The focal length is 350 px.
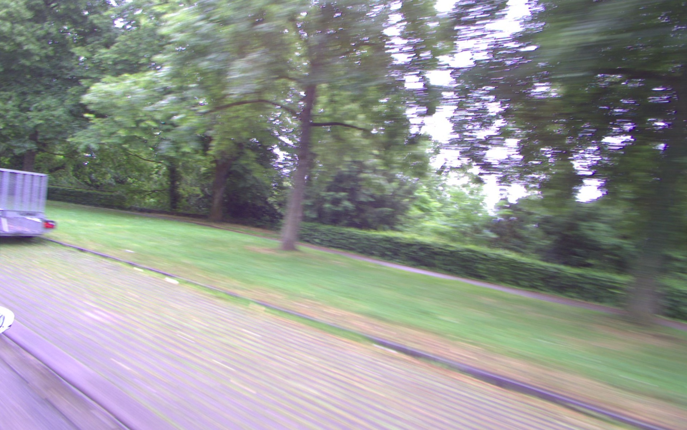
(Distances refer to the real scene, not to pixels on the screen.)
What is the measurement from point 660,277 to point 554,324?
2169 mm

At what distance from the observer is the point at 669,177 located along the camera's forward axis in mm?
6033

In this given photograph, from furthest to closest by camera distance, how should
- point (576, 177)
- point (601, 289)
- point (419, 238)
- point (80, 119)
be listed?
point (80, 119) → point (419, 238) → point (601, 289) → point (576, 177)

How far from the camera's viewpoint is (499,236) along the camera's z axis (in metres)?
17.9

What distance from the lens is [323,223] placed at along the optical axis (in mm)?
20046

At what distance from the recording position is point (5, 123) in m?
15.0

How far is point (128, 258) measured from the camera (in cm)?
740

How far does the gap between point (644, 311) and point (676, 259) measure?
9.70 m

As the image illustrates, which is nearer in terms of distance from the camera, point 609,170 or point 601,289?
point 609,170

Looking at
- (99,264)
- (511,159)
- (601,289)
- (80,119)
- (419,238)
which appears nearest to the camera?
(99,264)

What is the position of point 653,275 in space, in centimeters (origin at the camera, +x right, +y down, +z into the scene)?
(538, 85, 617)

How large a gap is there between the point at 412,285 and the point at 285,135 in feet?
26.8

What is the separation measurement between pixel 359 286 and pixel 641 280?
5034 mm

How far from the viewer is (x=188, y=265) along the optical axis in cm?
727

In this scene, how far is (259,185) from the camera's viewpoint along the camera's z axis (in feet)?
81.5

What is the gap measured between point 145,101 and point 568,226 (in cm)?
1457

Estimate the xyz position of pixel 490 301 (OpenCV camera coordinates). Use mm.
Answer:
(3142, 1595, 7638)

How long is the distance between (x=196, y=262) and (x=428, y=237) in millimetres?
11853

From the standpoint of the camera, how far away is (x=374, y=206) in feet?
65.4

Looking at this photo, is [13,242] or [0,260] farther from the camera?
[13,242]

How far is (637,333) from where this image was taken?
19.3 feet

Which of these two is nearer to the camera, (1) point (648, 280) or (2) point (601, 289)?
(1) point (648, 280)

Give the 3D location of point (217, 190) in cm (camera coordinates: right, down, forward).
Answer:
(-870, -223, 2414)
